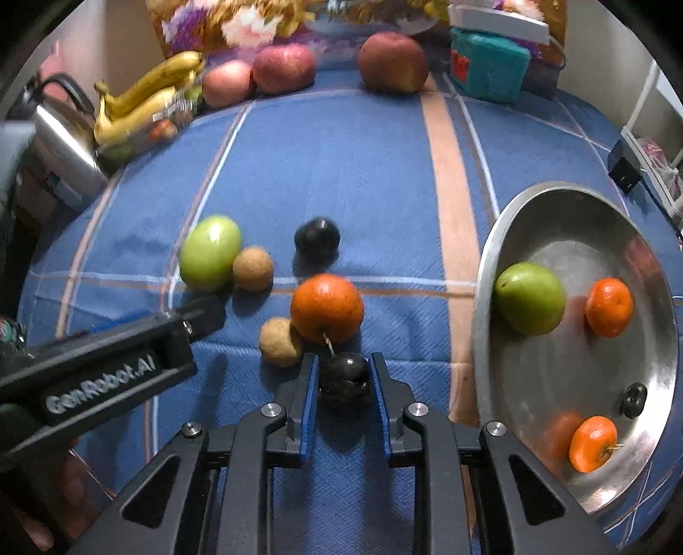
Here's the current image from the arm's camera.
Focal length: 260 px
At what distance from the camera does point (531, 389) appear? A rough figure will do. 5 inches
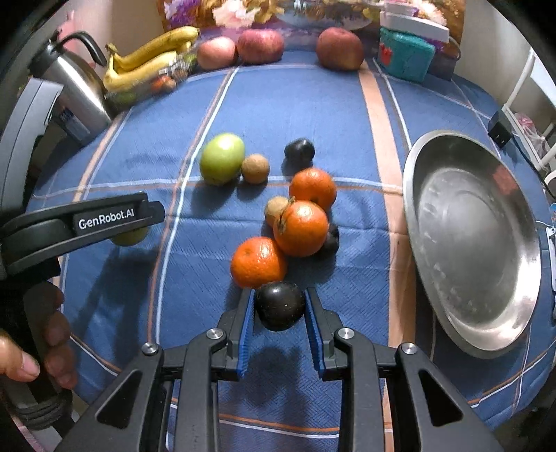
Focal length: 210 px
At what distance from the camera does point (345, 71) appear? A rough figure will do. 9 inches
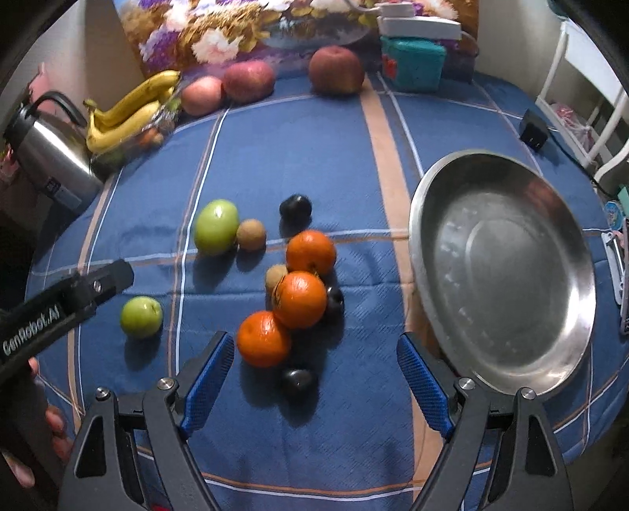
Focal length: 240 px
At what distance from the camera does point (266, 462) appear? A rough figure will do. 6 inches
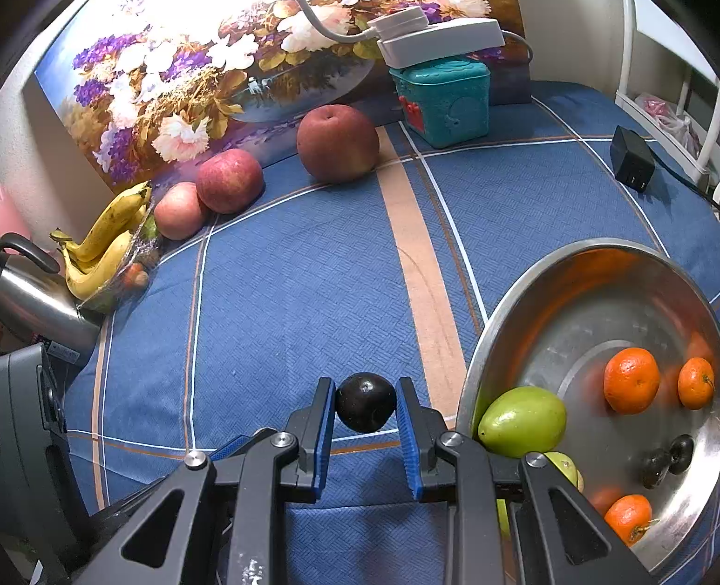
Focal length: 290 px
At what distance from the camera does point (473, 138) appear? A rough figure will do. 10 inches
